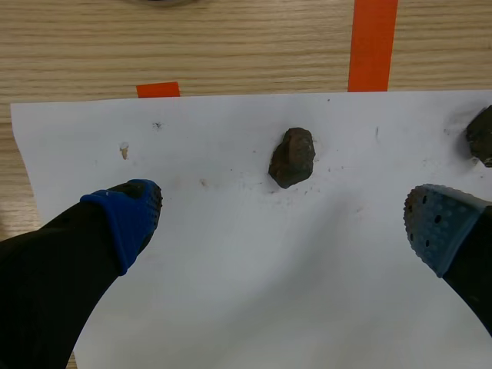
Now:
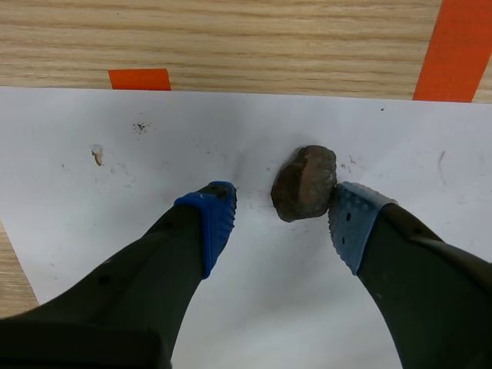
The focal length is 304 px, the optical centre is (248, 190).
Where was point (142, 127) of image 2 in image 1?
[159, 126]
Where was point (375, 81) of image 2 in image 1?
[320, 81]
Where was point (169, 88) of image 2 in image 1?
[179, 94]
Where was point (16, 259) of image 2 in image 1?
hidden
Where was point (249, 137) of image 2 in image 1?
[238, 128]
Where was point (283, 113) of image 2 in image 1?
[260, 108]
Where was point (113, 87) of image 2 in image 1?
[138, 96]
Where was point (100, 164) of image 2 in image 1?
[125, 158]
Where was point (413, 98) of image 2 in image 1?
[348, 90]
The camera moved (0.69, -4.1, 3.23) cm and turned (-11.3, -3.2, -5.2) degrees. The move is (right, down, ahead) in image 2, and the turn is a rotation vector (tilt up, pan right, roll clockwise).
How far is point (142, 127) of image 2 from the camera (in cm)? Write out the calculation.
Same point in image 1: (159, 126)
Lens distortion: small
Corrected for the turn = (159, 126) rotated by (11.3, 3.2, 5.2) degrees = (181, 54)
Parallax in y = 54 - 127 = -73 px
Pixels from centre = 54 - 190 = -136 px
Depth = (focal length * move down - pixels from centre * move ahead) / parallax = (304 * (-4.1) - (-136) * 3.23) / (-73) = (-1246.4 - (-439.28)) / (-73) = -807.12 / (-73) = 11.1 cm
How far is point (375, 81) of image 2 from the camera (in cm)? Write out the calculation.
Same point in image 1: (320, 81)
Lens distortion: small
Corrected for the turn = (320, 81) rotated by (11.3, 3.2, 5.2) degrees = (360, 14)
Parallax in y = 14 - 81 = -67 px
Pixels from centre = 14 - 190 = -176 px
Depth = (focal length * move down - pixels from centre * move ahead) / parallax = (304 * (-4.1) - (-176) * 3.23) / (-67) = (-1246.4 - (-568.48)) / (-67) = -677.92 / (-67) = 10.1 cm
